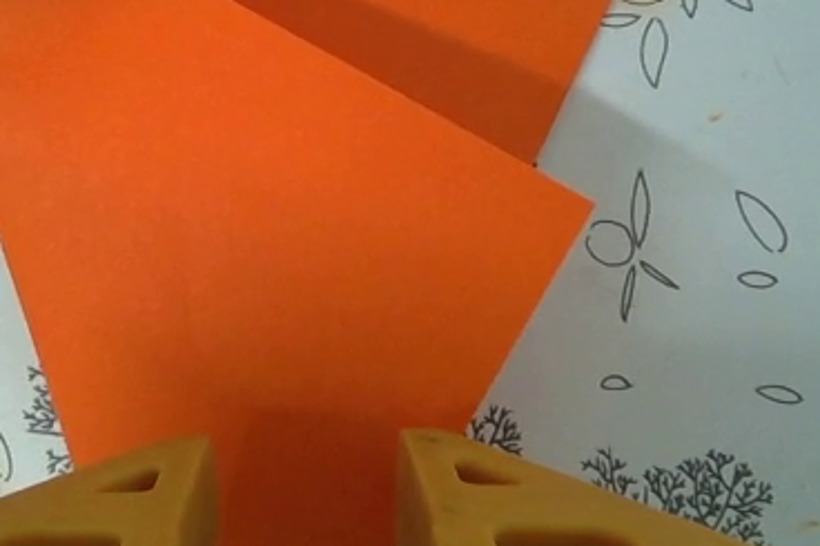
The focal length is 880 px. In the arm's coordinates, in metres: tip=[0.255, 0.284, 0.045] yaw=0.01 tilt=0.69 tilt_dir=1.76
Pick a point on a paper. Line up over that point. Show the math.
Paper: pixel (266, 255)
Where the gripper would land: (330, 456)
Error right in the image: about -0.008 m
Error up in the image: about 0.025 m
Image right, in the arm's axes = (cos(yaw), sin(yaw)) = (cos(0.01), sin(0.01)) = (1.000, 0.010)
Image up, in the arm's axes = (-sin(yaw), cos(yaw)) = (-0.010, 1.000)
Move = error right * image right + error up * image up = -0.008 * (1.000, 0.010) + 0.025 * (-0.010, 1.000) = (-0.008, 0.025) m
New position = tip + move = (0.255, 0.284) + (-0.008, 0.025) = (0.247, 0.309) m
Length of the move = sqrt((-0.008)^2 + 0.025^2) = 0.026 m
Lined up already (within 0.02 m)? 0.026 >= 0.02, so no
